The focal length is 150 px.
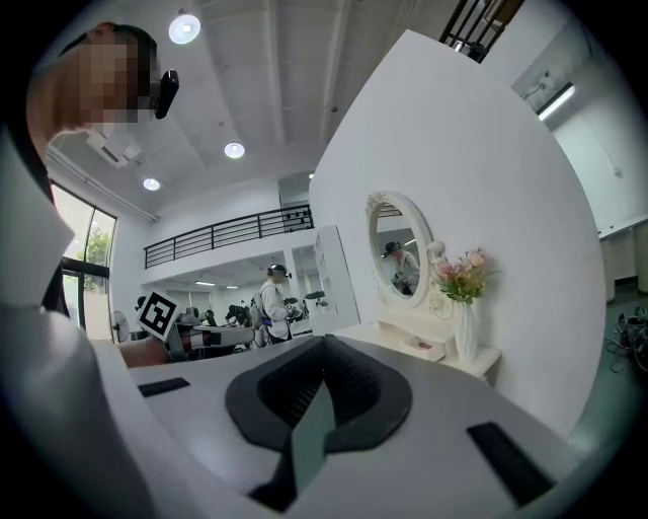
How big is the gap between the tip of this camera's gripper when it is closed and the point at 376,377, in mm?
57

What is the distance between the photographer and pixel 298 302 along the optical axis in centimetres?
312.9

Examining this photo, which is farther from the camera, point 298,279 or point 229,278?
point 229,278

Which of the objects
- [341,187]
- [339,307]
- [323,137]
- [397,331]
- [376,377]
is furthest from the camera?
[323,137]

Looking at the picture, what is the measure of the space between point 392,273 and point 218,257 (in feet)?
14.71

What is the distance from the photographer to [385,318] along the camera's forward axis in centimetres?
87.6

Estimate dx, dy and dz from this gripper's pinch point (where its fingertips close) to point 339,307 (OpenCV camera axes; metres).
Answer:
(0.181, 0.509, 1.692)

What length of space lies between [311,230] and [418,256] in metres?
3.59

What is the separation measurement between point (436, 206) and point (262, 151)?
18.771 feet

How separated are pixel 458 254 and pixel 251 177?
17.391 feet

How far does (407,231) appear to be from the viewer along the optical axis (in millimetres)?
703

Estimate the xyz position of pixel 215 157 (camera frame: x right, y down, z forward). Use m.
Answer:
(-3.622, -3.406, 3.827)

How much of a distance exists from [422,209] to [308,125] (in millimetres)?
5339

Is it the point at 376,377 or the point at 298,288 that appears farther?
the point at 298,288

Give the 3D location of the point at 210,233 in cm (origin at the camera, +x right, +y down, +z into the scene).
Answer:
(-344.1, -82.2, 391.7)

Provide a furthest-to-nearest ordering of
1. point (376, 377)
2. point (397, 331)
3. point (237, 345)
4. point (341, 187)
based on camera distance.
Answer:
point (341, 187), point (397, 331), point (237, 345), point (376, 377)

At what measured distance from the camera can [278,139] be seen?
13.515 ft

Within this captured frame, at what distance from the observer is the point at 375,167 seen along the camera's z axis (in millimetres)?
852

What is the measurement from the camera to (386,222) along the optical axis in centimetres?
88.6

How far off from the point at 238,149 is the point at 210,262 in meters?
3.18

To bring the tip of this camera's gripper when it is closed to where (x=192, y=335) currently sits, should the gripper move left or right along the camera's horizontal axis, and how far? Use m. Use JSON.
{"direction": "left", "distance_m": 0.196}

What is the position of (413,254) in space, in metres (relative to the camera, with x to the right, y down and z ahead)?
(0.434, -0.030, 0.693)

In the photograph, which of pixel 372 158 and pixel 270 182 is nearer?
pixel 372 158

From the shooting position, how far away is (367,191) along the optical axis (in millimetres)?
1030

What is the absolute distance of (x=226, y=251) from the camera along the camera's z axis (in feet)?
12.60

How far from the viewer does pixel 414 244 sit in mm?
671

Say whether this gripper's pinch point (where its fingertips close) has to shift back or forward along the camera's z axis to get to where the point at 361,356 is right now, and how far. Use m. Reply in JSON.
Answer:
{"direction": "back", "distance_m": 0.031}
